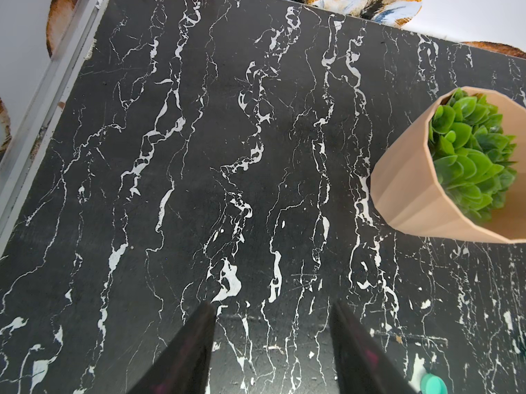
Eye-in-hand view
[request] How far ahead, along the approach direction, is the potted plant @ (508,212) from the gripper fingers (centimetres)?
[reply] 12.2 cm
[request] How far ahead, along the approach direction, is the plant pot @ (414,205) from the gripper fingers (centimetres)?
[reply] 12.3 cm
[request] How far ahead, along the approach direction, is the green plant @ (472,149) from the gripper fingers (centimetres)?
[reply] 12.0 cm
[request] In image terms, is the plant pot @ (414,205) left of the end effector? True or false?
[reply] false
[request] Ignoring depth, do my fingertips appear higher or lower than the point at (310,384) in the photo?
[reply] higher
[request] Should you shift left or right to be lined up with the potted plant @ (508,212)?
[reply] right
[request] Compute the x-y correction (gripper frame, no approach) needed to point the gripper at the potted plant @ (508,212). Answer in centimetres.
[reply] 22.3 cm right; 3.6 cm down
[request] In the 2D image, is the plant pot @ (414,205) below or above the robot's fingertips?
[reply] above
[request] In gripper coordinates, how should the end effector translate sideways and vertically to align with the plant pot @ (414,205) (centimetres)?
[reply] 13.2 cm right; 2.9 cm down
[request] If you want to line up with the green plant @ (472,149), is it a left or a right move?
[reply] right
